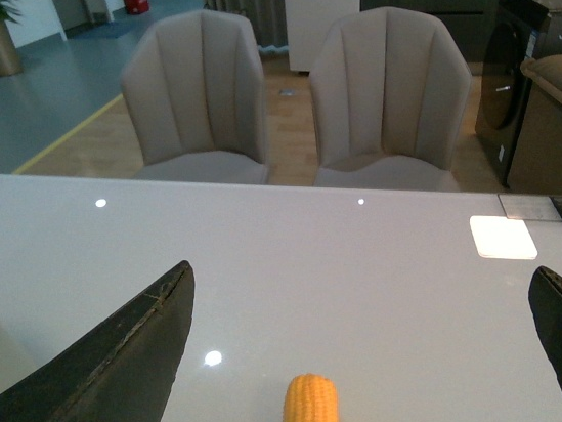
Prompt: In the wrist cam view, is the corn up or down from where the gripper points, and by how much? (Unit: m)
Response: down by 0.272 m

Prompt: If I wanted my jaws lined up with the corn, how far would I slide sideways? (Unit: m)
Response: left by 0.023 m

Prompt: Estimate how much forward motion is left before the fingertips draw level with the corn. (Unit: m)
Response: 0.138 m

